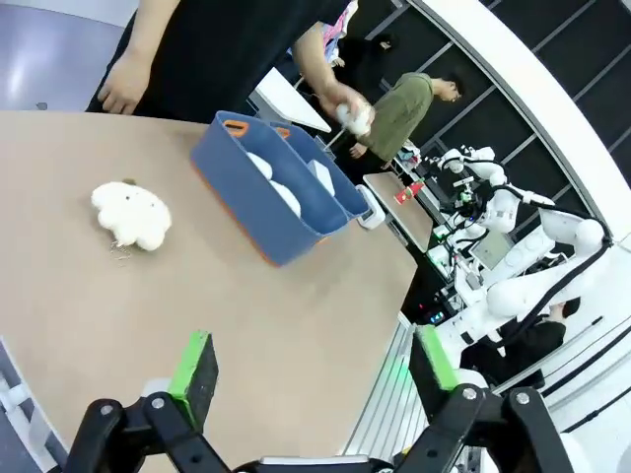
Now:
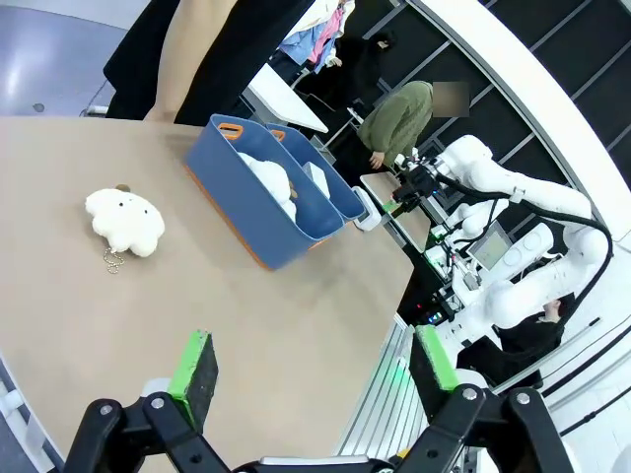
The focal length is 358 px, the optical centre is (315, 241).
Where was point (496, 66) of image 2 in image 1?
[498, 67]
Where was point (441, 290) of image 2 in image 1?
[443, 289]
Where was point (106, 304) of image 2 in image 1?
[112, 297]
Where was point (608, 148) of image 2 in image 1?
[610, 149]
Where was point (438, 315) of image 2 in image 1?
[440, 315]
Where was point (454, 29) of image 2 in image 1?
[456, 30]
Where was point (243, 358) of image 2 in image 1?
[249, 353]
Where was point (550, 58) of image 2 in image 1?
[553, 59]
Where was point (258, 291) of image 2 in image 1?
[264, 287]
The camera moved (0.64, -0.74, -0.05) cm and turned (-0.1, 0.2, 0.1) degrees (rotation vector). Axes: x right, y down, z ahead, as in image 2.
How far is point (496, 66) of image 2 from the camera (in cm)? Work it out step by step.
In image 1: (498, 67)
Lens distortion: too large to triangulate
Estimated depth ≈ 354.8 cm
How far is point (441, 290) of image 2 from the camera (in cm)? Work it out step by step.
In image 1: (443, 289)
Lens distortion: too large to triangulate
Estimated depth ≈ 220.4 cm
